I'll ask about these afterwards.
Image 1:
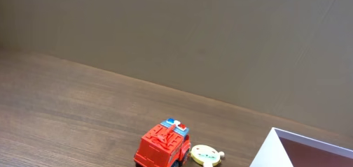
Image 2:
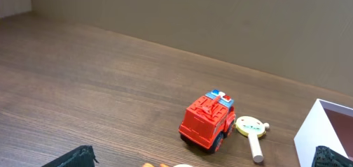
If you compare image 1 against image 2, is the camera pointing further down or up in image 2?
down
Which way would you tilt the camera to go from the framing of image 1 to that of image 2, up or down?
down
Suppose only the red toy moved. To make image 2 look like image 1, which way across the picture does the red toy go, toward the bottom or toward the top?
toward the bottom
